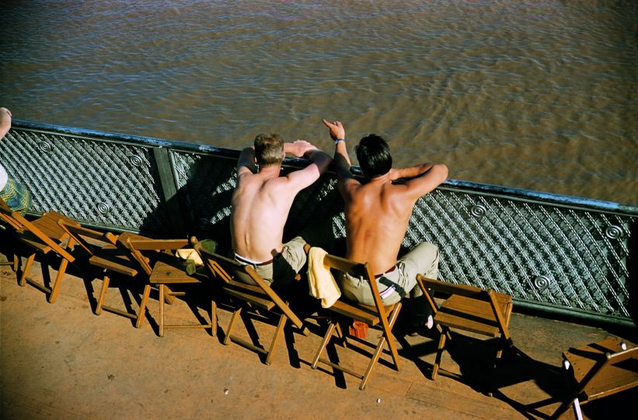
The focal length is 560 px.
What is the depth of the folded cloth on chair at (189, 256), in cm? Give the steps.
Opposite edges: (176, 250), (202, 261)
True size ≈ 23.0 cm
Size in the image = √((202 - 176)² + (261 - 250)²) = 28 px
Depth = focal length × true size / size in the image = 560 × 23.0 / 28 = 460.0 cm
